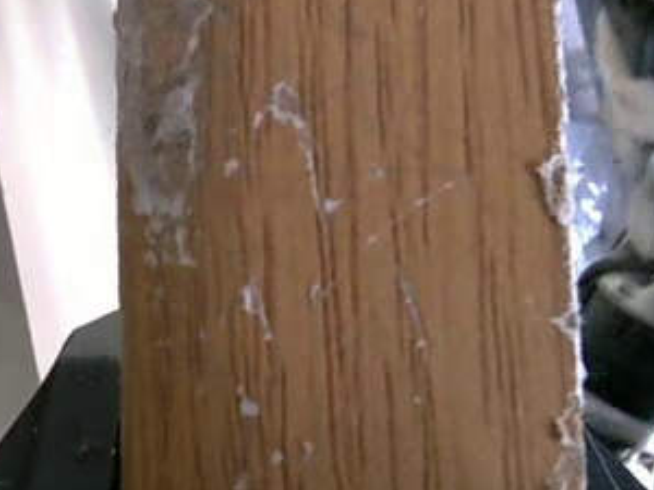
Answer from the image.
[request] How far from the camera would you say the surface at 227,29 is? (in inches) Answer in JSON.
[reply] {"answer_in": 2.4}
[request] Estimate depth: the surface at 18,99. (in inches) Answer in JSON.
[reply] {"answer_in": 7.2}
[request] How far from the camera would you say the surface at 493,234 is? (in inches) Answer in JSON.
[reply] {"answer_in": 2.3}
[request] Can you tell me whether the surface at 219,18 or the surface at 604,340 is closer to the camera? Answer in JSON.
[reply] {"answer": "surface at 219,18"}
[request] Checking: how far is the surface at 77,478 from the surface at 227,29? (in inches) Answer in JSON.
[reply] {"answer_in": 1.5}
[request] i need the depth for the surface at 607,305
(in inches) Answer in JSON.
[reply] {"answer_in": 13.7}
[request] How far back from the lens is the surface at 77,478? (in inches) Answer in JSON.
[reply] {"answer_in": 2.7}
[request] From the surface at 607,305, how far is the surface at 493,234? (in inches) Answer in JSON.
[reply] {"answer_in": 12.0}
